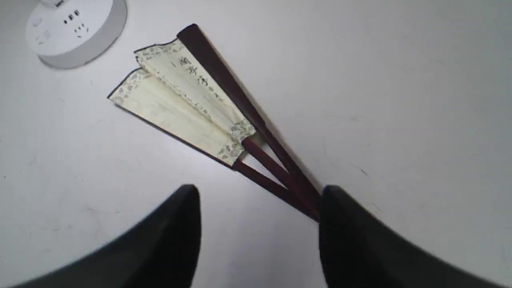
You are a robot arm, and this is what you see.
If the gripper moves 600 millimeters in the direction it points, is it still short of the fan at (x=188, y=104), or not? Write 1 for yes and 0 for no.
0
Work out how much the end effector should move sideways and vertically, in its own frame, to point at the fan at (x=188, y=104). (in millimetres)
85 millimeters left / 55 millimeters down
